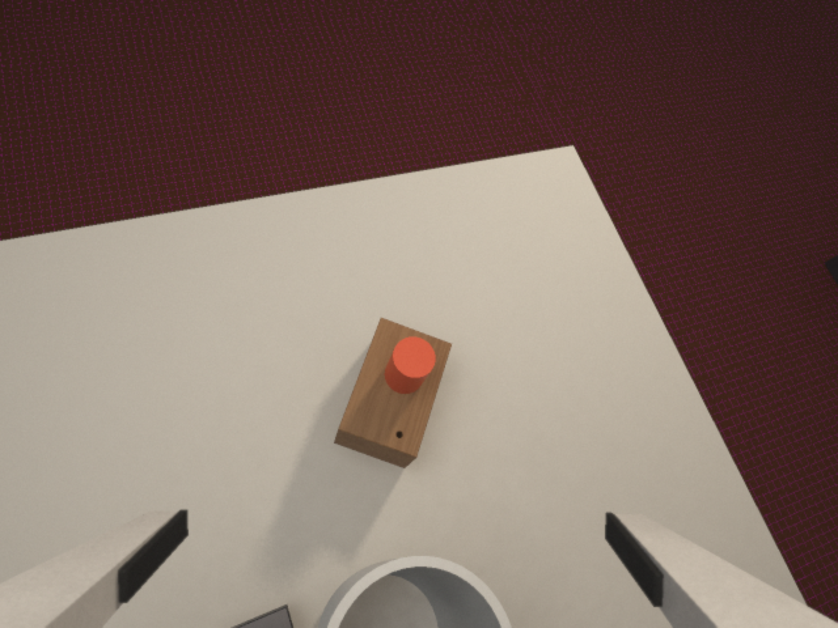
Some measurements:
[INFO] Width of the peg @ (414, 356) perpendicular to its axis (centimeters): 2.4
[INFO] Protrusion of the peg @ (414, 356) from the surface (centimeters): 3.3
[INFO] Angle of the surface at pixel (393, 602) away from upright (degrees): 90
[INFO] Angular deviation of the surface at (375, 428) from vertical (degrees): 90
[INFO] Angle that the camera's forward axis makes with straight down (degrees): 26
